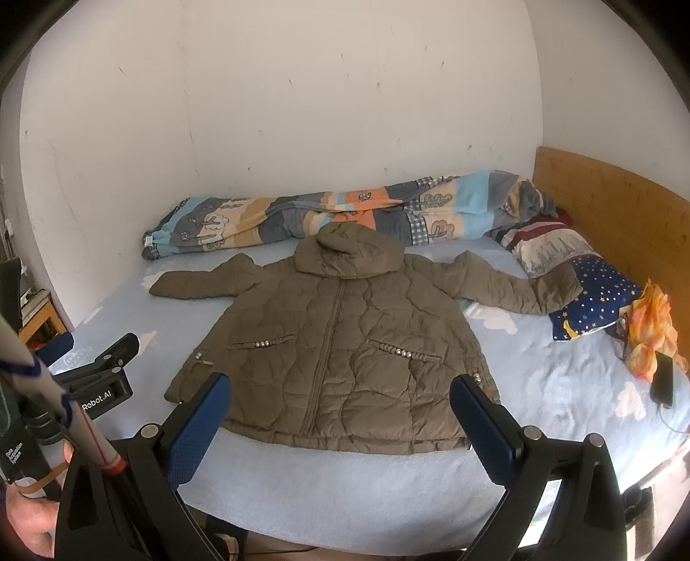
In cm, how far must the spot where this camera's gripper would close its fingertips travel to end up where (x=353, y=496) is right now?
26.3

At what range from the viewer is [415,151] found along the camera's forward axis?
1.134 meters

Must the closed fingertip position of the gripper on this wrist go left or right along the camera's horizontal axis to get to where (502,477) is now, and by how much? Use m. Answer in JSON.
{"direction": "right", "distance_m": 0.050}

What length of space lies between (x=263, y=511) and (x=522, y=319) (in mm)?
633

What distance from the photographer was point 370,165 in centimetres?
121.4

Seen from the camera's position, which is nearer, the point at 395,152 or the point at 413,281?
the point at 413,281

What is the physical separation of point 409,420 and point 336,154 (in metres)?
1.260

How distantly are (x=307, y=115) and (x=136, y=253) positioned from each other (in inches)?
41.95

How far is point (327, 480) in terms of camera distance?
293 mm

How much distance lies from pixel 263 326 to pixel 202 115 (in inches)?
55.44

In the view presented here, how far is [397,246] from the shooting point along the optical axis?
0.708 m

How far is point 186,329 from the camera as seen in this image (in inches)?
23.00

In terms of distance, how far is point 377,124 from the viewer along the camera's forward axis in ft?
3.559

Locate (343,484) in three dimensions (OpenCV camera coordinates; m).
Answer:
(0.003, 0.246, 0.288)

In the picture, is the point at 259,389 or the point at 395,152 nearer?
the point at 259,389

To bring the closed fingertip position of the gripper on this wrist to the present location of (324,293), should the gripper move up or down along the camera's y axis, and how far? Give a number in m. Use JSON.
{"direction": "up", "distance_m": 0.047}

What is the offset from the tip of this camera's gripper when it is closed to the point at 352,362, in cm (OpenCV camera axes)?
(1.9, 6.7, 29.1)

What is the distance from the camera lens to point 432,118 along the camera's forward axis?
101.6 centimetres

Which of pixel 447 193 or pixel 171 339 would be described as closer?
pixel 171 339

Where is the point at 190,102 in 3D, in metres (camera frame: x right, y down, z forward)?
(-0.877, -1.148, 1.044)

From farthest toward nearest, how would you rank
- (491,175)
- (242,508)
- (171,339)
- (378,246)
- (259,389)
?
1. (491,175)
2. (378,246)
3. (171,339)
4. (259,389)
5. (242,508)

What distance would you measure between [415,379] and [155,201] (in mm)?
1384

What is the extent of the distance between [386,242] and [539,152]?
3.791ft

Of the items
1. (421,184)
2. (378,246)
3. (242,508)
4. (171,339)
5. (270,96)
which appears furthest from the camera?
(270,96)

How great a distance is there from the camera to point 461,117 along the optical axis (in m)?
0.983

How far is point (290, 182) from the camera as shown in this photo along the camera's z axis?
1.313 metres

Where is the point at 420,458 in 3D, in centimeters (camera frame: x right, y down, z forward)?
(11.1, 22.0, 30.5)
